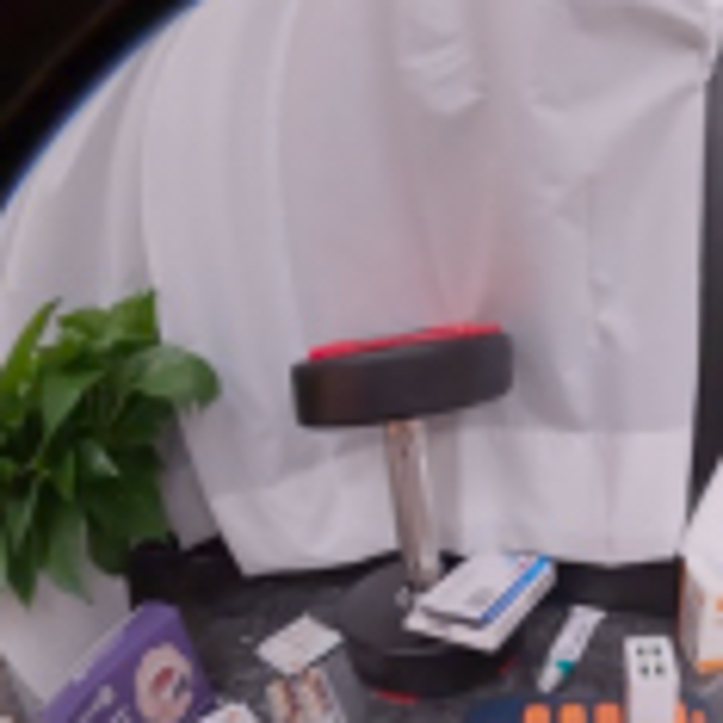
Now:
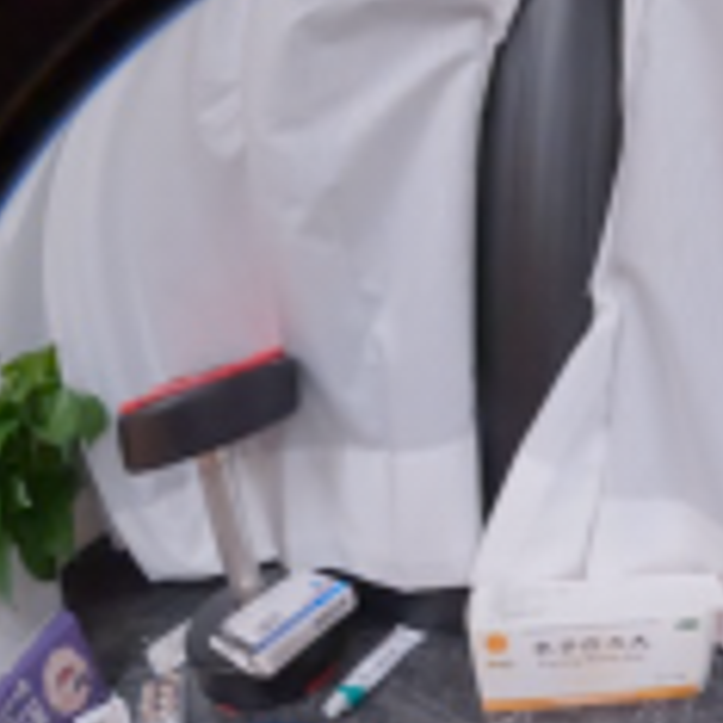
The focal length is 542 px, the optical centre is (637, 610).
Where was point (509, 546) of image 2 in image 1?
[719, 521]
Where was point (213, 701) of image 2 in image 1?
[382, 693]
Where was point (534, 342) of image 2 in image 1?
out of view
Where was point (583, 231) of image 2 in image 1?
out of view
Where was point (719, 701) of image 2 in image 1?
out of view
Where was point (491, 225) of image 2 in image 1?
[709, 241]
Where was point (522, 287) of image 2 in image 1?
out of view
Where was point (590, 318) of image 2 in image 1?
out of view
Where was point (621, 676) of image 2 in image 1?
out of view
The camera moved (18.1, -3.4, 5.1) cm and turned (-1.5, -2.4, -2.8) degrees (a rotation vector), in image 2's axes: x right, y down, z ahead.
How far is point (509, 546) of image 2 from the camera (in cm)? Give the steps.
In image 1: (719, 521)
Lens distortion: small
Without the rotation = (719, 521) rotated by (1.5, 2.4, 2.8) degrees = (747, 510)
Shift in x = 747 - 509 = 238 px
Pixels from centre = 747 - 637 = 110 px
Depth = (focal length × move right - pixels from centre × move ahead) / shift = (542 × 18.1 - 110 × 5.1) / 238 = (9810.2 - 561) / 238 = 9249.2 / 238 = 38.9 cm
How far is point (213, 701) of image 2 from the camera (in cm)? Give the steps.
In image 1: (382, 693)
Lens distortion: too large to triangulate
Estimated depth ≈ 35.5 cm
